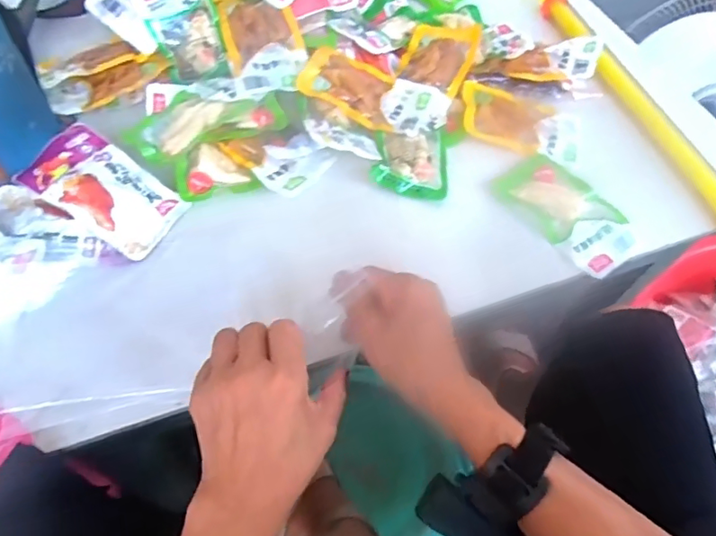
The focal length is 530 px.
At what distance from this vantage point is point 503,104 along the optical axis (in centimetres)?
58.3

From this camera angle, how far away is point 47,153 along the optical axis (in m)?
0.481

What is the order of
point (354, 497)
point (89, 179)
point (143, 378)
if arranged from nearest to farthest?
1. point (143, 378)
2. point (89, 179)
3. point (354, 497)

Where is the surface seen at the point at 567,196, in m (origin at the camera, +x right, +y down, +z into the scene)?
(0.205, -0.070, 0.520)

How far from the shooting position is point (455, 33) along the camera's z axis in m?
0.602

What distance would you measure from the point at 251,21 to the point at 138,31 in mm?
125

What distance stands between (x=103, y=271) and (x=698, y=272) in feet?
2.885

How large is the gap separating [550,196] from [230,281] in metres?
0.316

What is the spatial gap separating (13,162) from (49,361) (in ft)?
0.631

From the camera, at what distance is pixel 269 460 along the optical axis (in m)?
0.313

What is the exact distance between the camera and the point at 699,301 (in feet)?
2.886

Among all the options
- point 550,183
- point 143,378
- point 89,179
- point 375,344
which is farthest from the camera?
point 550,183

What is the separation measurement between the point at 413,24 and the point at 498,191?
0.243 m

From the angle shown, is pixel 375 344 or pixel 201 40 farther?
pixel 201 40

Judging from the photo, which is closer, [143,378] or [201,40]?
[143,378]

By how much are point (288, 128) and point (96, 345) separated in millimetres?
271

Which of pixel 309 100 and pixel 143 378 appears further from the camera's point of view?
pixel 309 100

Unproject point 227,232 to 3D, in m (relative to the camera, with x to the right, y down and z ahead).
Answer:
(-0.119, -0.032, 0.481)

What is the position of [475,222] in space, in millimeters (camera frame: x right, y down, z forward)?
(114, -44, 514)

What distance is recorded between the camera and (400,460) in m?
0.708

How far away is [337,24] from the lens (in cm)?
60.3

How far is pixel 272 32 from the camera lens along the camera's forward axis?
21.83 inches

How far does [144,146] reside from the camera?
0.508 m
